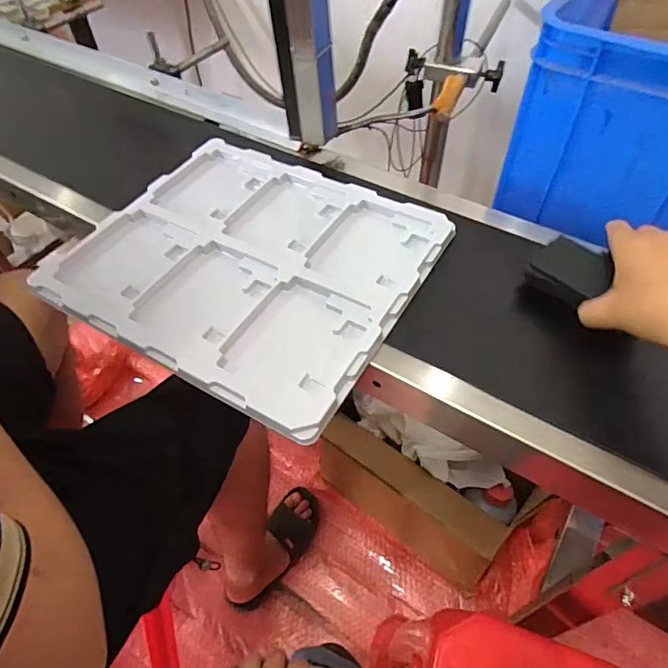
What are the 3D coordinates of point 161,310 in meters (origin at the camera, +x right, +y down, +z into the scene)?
(-0.155, -0.021, 0.448)

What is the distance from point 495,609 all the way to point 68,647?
836 mm

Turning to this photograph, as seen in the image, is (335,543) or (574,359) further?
(335,543)

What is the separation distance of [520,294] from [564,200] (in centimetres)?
24.3

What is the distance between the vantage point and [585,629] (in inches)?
37.16

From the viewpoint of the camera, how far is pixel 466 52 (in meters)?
0.76

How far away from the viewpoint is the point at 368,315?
1.420 feet

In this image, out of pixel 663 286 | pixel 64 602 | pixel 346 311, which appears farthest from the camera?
pixel 346 311

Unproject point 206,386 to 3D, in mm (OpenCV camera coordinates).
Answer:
(-101, 41, 397)

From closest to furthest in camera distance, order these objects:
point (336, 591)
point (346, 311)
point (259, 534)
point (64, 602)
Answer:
1. point (64, 602)
2. point (346, 311)
3. point (259, 534)
4. point (336, 591)

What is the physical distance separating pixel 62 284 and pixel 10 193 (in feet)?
0.62

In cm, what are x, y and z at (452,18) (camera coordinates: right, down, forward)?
(16.4, -43.6, 69.0)

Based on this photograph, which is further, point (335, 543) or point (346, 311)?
point (335, 543)

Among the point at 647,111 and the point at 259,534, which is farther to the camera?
the point at 259,534

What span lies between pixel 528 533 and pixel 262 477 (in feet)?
1.66

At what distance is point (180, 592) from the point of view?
0.99 meters

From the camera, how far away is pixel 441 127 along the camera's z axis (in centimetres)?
82.2

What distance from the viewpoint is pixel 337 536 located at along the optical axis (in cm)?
104.0

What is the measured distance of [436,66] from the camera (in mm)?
742

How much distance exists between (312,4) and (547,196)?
0.38 metres

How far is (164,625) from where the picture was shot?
2.744 ft

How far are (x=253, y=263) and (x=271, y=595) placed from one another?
29.95 inches

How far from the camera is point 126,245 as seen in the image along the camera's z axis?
19.81 inches
